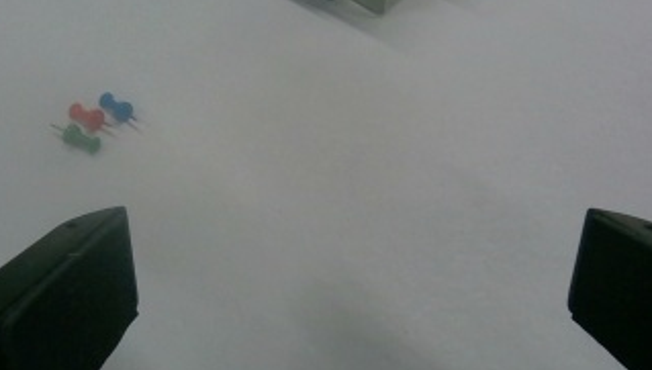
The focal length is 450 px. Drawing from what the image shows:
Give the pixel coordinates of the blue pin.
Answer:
[117,107]

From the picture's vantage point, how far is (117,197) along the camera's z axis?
174mm

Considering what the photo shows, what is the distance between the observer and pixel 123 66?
0.675ft

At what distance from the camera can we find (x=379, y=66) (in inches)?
8.36

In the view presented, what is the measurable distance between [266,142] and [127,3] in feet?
0.369

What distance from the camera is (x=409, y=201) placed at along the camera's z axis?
180mm

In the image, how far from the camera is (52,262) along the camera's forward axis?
0.065m

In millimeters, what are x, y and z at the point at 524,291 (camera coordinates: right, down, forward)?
(73, 39, 164)

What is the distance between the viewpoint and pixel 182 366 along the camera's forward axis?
0.477 ft

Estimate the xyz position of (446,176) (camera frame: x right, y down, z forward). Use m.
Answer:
(0.050, -0.003, 0.186)

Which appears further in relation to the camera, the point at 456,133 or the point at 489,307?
the point at 456,133

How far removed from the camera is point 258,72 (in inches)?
8.16

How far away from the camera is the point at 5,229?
6.50 inches

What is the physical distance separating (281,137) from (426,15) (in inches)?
4.06

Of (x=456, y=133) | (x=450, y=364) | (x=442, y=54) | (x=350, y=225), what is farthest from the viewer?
(x=442, y=54)

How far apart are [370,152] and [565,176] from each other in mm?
81

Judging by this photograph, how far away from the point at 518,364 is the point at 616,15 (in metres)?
0.189

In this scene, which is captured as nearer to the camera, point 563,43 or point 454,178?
point 454,178
